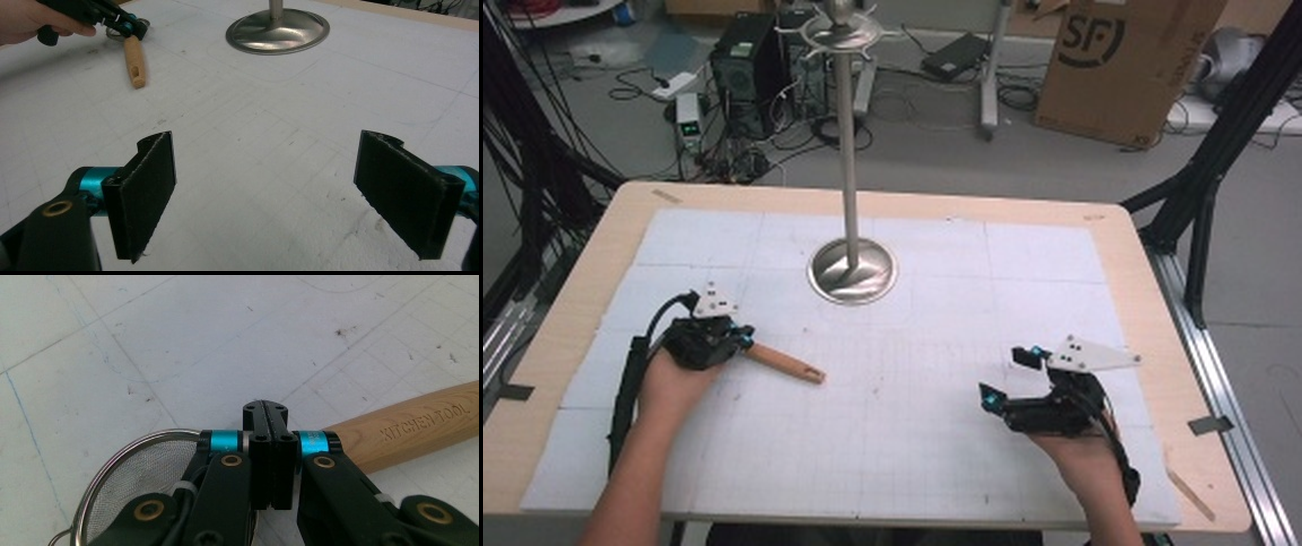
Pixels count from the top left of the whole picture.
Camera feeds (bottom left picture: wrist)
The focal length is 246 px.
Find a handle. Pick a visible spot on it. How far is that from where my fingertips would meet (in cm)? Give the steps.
Where the fingertips would meet: at (260, 426), depth: about 11.4 cm
Handle: at (405, 430), depth: about 9.8 cm
Forward = object depth - fingertip depth = 9.8 - 11.4 = -1.6 cm
Right of the fingertips: about 5.7 cm
Down from the fingertips: about 0.0 cm
Straight-line distance = sqrt(forward^2 + right^2 + down^2) = sqrt((-1.6)^2 + 5.7^2 + 0.0^2) = 5.9 cm
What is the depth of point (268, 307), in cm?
15.6
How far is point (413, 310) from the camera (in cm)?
14.5
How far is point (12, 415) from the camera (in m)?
0.135
